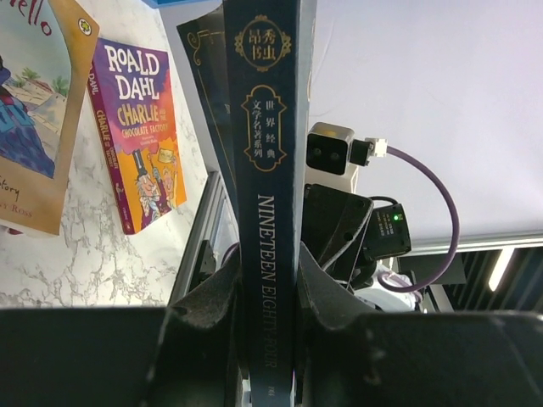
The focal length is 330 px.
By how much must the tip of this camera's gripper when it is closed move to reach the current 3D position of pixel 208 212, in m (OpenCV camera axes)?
(-0.133, -0.004, 0.510)

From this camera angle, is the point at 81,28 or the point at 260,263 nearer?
the point at 260,263

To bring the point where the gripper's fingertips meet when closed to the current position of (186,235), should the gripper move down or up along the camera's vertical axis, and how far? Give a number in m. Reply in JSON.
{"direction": "down", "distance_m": 0.031}

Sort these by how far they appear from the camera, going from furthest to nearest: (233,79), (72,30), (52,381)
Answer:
1. (72,30)
2. (233,79)
3. (52,381)

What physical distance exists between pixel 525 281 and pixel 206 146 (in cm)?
326.4

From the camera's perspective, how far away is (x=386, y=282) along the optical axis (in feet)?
1.624

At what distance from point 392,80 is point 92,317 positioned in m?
0.693

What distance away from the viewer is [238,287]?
91mm

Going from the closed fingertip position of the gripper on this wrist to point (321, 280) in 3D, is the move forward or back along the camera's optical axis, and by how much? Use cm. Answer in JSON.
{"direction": "back", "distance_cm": 5.5}

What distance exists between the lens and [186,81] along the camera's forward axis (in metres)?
0.590

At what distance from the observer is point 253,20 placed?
60 mm

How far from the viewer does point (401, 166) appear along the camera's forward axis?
0.758m

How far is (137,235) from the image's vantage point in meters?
0.383

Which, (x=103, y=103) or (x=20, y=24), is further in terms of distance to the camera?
(x=103, y=103)

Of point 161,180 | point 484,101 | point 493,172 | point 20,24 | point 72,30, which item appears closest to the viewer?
point 20,24

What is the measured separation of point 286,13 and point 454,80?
69.5 centimetres

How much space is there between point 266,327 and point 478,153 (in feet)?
2.583

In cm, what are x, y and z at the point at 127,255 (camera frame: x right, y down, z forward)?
(-16.0, 5.5, 35.6)

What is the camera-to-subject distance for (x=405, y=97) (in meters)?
0.654

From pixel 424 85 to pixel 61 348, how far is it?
722 millimetres

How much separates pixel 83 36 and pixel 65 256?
0.184 meters

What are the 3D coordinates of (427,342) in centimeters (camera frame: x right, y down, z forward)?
(1.4, 1.3, 3.2)

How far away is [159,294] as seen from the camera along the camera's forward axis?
0.422 meters

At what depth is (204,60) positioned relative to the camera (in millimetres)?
132

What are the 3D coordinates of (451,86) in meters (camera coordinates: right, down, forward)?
(0.339, -0.229, 0.638)

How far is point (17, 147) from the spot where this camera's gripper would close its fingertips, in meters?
0.179

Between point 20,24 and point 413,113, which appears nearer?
point 20,24
